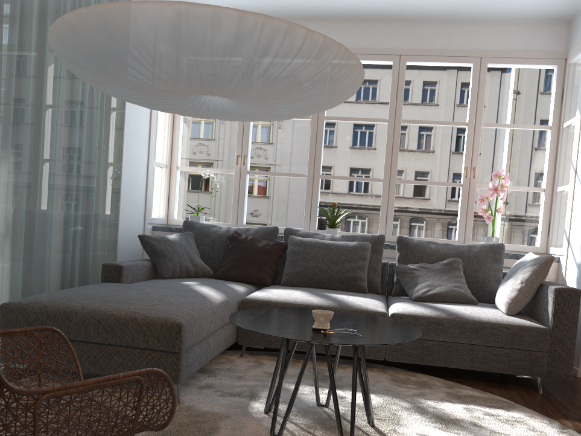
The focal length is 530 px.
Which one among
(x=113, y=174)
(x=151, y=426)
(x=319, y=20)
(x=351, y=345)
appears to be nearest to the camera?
(x=151, y=426)

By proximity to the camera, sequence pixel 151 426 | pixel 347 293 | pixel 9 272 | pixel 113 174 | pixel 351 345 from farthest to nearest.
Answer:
pixel 113 174 > pixel 347 293 > pixel 9 272 > pixel 351 345 > pixel 151 426

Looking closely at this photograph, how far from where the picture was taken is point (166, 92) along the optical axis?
97.1 inches

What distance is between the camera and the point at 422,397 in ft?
9.36

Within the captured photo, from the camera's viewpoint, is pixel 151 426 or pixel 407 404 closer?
pixel 151 426

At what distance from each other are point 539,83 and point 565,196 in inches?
1190

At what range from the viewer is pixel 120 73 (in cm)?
230

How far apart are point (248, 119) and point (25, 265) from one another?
1.56m

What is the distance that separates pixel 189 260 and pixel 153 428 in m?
2.53

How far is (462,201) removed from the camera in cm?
470

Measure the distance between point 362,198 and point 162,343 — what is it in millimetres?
58126

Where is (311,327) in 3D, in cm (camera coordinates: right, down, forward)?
(9, 46, 220)

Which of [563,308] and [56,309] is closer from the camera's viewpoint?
[56,309]

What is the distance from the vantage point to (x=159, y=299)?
2871 mm

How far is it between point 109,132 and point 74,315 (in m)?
1.83

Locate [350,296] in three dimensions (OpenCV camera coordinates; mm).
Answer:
(420, 544, 3680)

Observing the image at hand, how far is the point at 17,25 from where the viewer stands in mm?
2990

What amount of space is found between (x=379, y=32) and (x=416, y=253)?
2069 mm

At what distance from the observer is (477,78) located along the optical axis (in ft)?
15.5

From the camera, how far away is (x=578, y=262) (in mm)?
3847

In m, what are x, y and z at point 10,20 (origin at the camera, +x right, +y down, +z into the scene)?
(-1.49, -1.04, 2.93)

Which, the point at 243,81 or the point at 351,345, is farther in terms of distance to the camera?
the point at 243,81

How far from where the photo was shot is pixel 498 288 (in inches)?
143
